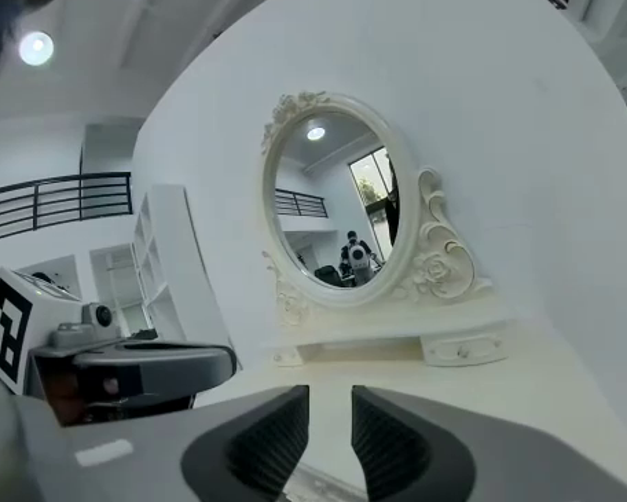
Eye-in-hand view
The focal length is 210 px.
In this image, the depth of the spot at pixel 272,260 is roughly 768 mm.
The distance between the camera and the spot at pixel 154,212 comes out to 1156 mm.
Between the spot at pixel 208,384 and the spot at pixel 325,176, the greater distance from the camera belongs to the spot at pixel 325,176.
Of the spot at pixel 278,356 and the spot at pixel 429,420, the one in front from the camera's view is the spot at pixel 429,420.
The spot at pixel 167,301 lies at roughly 1522 mm from the camera.
The real-world distance between the spot at pixel 208,384 and the spot at pixel 167,301 is approximately 1850 mm.
